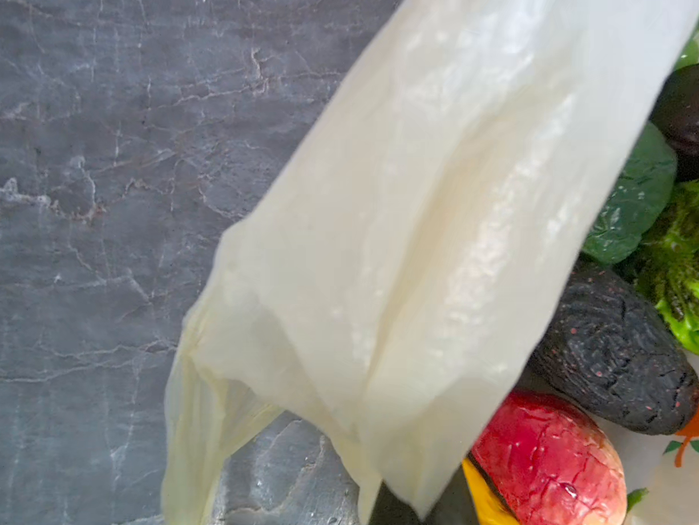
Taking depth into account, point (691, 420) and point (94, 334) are 10 inches apart.
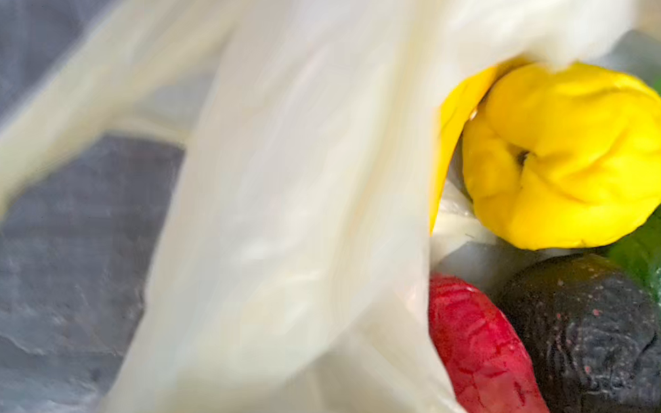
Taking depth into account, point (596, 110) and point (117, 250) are 6 inches apart.
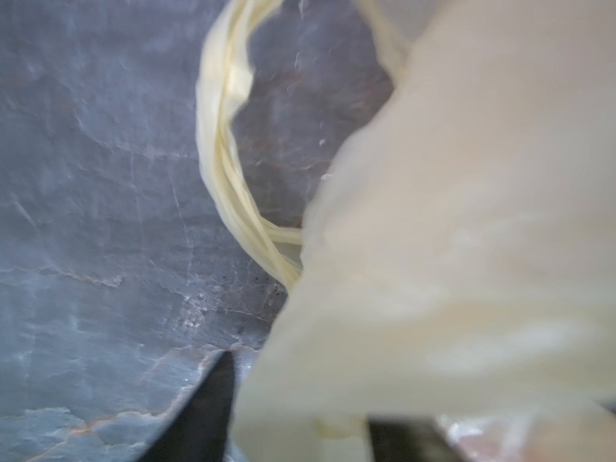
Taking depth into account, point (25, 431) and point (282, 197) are 6 inches apart.
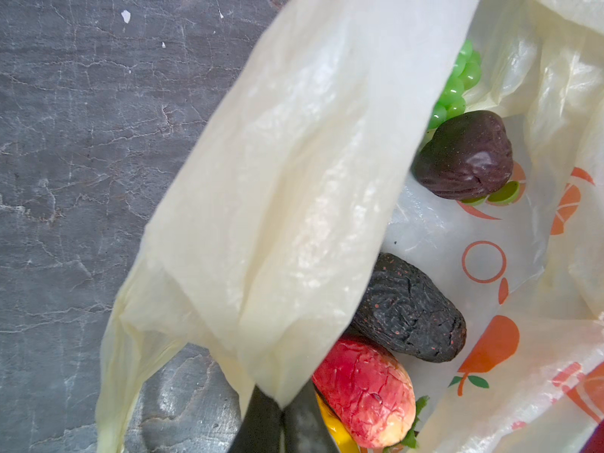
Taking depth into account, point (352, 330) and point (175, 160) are 6 inches apart.
